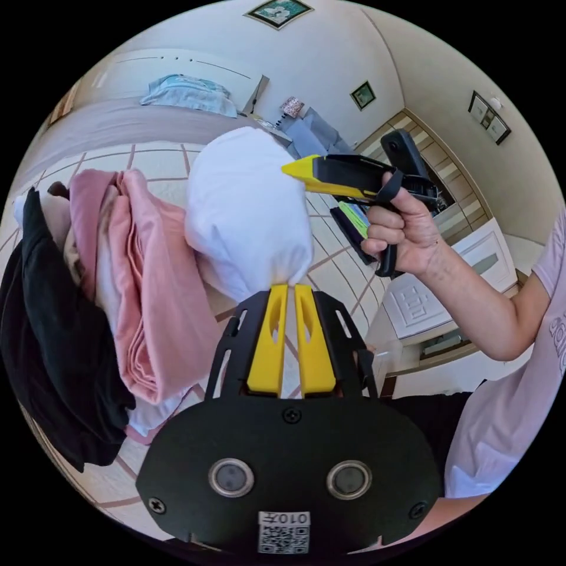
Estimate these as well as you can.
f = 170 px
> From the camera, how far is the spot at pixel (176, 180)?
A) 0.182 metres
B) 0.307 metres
B
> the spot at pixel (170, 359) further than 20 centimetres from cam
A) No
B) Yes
A
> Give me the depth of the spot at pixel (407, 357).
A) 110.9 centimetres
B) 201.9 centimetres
B
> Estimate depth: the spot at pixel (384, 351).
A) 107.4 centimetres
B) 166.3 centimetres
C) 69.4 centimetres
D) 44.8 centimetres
B
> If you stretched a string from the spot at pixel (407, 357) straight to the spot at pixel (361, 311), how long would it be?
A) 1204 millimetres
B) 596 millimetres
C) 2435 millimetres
C
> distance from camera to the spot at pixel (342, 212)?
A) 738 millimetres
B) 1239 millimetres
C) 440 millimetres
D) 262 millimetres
A
